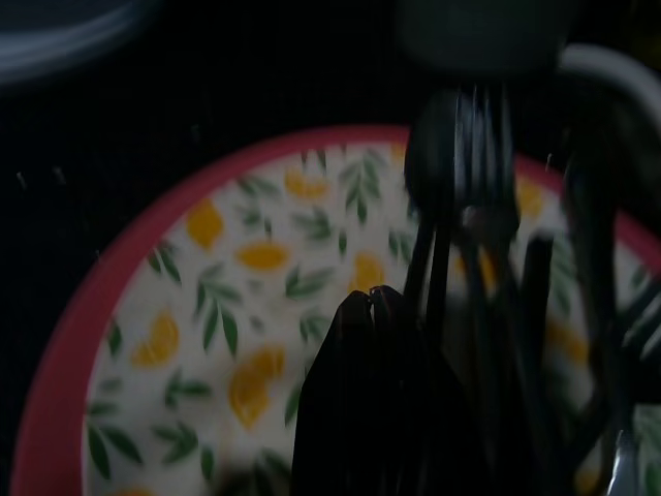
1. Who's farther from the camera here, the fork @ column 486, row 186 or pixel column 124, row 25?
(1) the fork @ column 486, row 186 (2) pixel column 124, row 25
(2)
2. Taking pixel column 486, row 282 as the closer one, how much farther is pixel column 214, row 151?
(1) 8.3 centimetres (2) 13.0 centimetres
(1)
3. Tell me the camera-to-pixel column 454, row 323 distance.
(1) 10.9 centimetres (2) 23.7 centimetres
(1)
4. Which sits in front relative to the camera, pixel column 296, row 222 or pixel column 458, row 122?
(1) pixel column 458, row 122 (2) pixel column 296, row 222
(1)
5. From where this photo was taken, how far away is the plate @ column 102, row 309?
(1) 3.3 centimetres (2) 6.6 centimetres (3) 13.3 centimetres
(3)
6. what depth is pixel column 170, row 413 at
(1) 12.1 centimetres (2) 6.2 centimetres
(1)
